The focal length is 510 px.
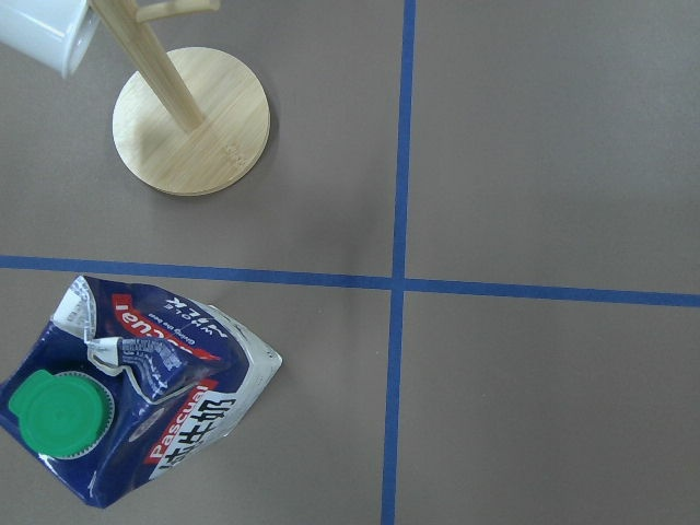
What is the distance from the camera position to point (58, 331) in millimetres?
199

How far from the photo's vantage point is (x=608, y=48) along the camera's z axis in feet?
1.434

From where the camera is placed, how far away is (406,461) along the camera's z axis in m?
0.380

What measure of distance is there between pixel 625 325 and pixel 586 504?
0.138m

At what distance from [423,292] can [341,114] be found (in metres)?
0.164

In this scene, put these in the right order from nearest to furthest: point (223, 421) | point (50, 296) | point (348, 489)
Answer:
point (223, 421)
point (348, 489)
point (50, 296)

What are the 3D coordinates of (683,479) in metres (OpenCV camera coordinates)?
(0.248, 0.160, 0.377)

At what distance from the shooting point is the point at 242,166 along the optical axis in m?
0.408

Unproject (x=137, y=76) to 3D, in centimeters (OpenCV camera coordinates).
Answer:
(-17.7, -15.7, 42.2)

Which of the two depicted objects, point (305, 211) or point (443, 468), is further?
point (305, 211)

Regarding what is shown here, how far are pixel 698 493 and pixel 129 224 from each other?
483 millimetres

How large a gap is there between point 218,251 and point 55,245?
5.18 inches

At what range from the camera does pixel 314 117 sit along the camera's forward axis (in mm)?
427

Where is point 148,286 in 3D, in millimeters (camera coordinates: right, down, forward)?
(-107, 11, 269)

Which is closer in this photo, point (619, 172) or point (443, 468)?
point (443, 468)

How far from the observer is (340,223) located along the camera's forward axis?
0.411 metres

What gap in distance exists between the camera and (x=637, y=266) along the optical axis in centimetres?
40.5

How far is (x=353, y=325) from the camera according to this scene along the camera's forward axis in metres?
0.397

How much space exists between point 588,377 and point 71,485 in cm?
34.9

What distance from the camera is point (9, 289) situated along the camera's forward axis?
1.320ft

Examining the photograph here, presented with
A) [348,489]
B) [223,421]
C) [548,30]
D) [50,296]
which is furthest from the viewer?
[548,30]

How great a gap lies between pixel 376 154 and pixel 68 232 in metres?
0.258
